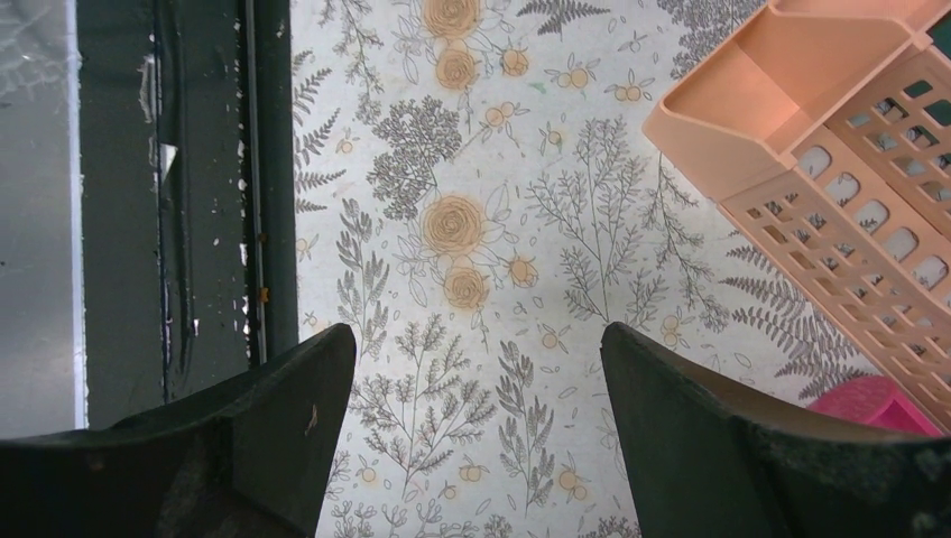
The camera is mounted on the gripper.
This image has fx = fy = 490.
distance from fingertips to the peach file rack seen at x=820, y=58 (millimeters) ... 261
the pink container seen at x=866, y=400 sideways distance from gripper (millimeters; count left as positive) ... -210
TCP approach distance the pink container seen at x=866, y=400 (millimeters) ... 33
